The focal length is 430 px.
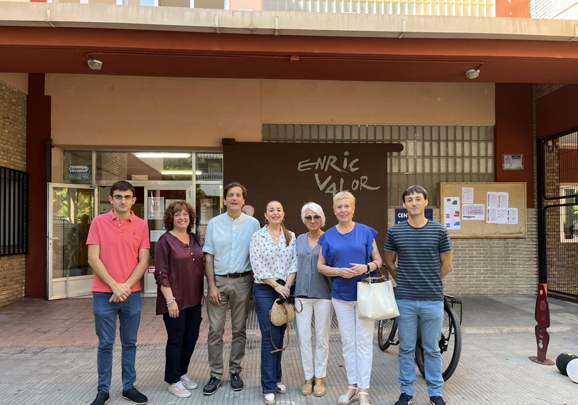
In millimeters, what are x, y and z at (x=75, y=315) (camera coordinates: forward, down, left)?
(7164, 1874, 3560)

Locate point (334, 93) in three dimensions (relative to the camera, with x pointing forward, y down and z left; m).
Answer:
(8.75, -2.21, -0.93)

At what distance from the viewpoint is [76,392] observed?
4.12 m

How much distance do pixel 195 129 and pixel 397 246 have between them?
5.75 metres

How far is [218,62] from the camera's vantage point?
6699 mm

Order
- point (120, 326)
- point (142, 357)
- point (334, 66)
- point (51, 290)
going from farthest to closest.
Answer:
point (51, 290) > point (334, 66) > point (142, 357) > point (120, 326)

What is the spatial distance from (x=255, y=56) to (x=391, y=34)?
2.01 meters

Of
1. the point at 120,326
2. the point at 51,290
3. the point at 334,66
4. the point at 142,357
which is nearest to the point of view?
the point at 120,326

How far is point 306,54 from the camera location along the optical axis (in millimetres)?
6387

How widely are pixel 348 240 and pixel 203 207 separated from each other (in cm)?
553

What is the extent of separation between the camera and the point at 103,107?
27.8ft

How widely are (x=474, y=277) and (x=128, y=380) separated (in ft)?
23.1

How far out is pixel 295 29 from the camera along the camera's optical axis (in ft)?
19.6

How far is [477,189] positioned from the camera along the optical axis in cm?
872

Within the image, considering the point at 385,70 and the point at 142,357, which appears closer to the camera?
the point at 142,357

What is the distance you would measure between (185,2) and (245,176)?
11.0 feet

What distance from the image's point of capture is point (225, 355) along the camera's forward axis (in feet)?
17.0

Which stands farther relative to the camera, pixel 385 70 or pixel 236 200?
pixel 385 70

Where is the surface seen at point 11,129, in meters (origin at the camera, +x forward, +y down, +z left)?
(7.93, -1.35, 5.12)

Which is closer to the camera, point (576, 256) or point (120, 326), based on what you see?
point (120, 326)

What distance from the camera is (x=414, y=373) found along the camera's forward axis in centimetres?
382

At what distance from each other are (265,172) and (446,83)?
4210 mm

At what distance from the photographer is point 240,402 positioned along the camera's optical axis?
12.7 feet
